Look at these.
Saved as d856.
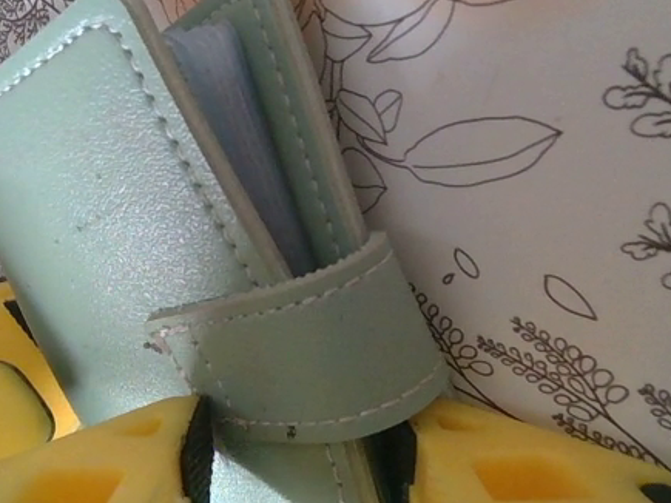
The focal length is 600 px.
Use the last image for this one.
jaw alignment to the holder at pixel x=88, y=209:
left by 31 mm / up by 32 mm
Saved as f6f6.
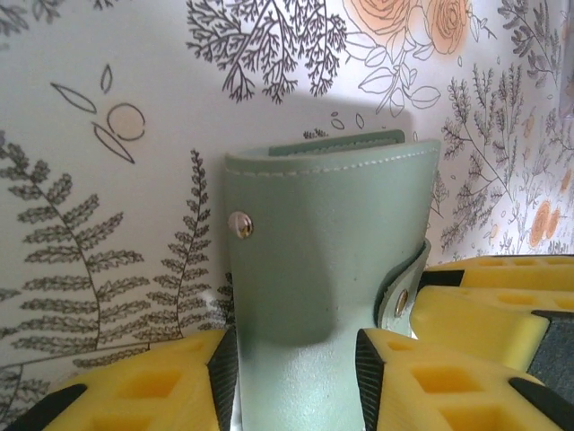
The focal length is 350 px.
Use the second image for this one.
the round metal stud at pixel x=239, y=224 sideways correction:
left by 14 mm
